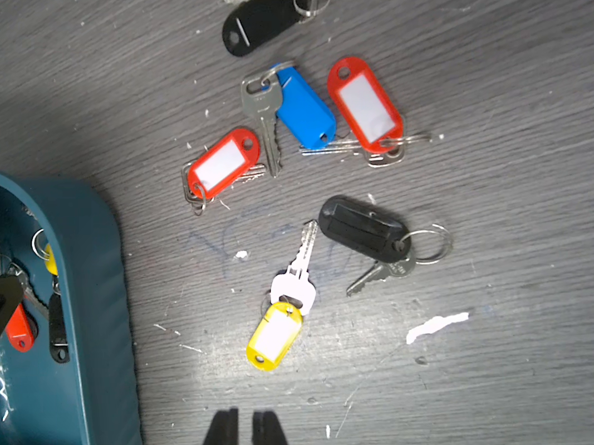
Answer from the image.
Point (417, 124) has a depth from the camera of 19.3 cm.
The straight-line distance between point (219, 124) and point (383, 278) is 12.4 cm.
Measured point to point, point (163, 120) and point (255, 132) are 6.1 cm apart.
Measured in 3D, the distance from point (417, 124) to point (535, 371) is 13.2 cm.
